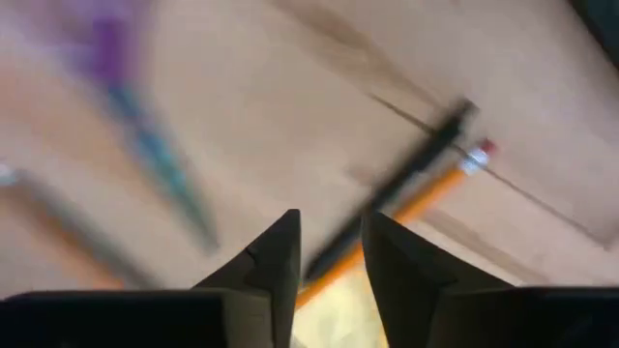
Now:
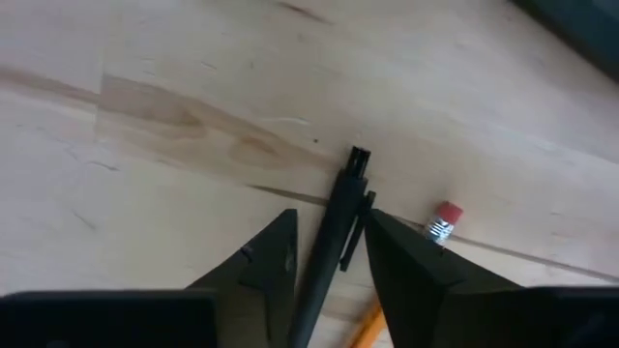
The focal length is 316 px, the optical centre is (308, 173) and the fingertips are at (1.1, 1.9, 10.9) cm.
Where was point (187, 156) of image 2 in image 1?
[330, 59]
